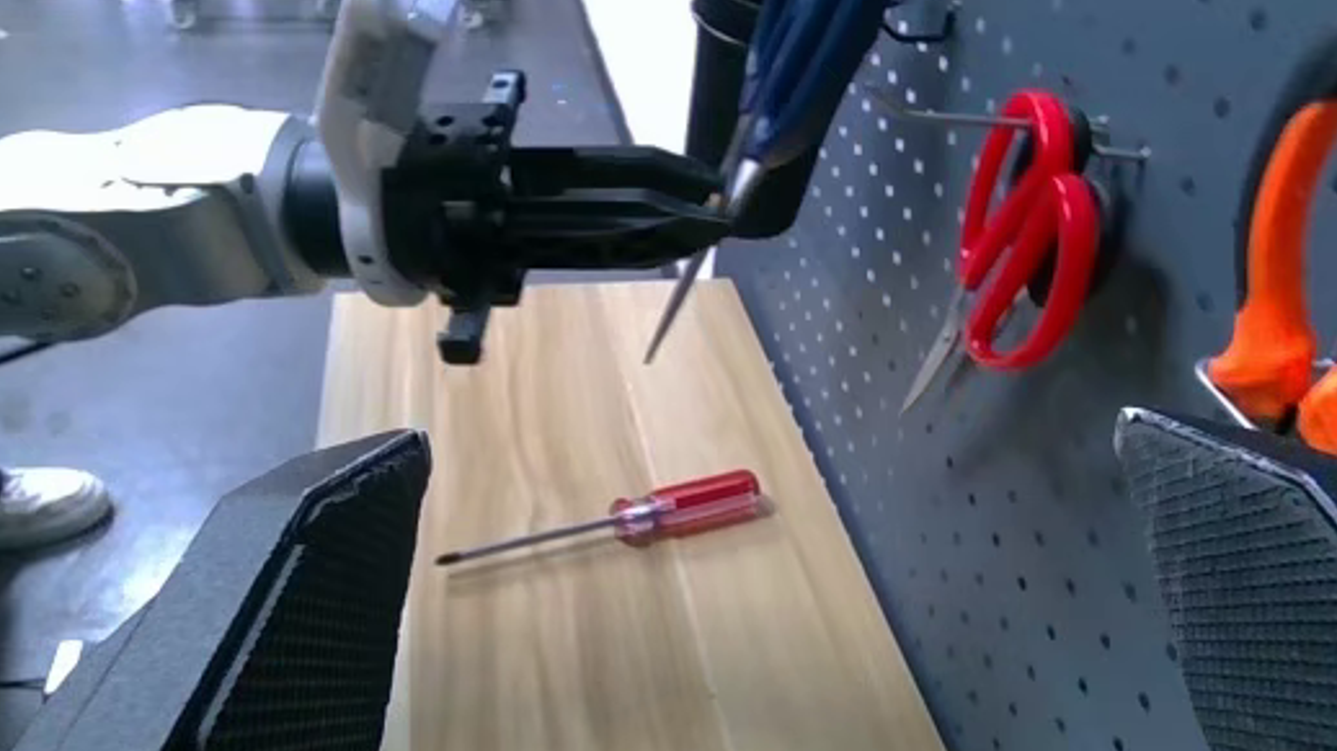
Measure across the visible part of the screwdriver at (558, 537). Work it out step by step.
Real span ≈ 17.4 cm
Opposite edges: (443, 564), (759, 491)
Apparent span = √((759 − 443)² + (564 − 491)²) = 324 px
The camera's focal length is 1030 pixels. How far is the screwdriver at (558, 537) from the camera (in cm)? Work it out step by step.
Depth = focal length × real span ÷ apparent span = 1030 × 17.4 ÷ 324 = 55.3 cm
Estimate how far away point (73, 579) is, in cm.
132.3
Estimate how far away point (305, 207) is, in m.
0.346
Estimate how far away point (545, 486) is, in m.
0.572
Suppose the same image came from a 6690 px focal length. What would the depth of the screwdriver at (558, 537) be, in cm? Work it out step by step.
Depth = focal length × real span ÷ apparent span = 6690 × 17.4 ÷ 324 = 359.3 cm
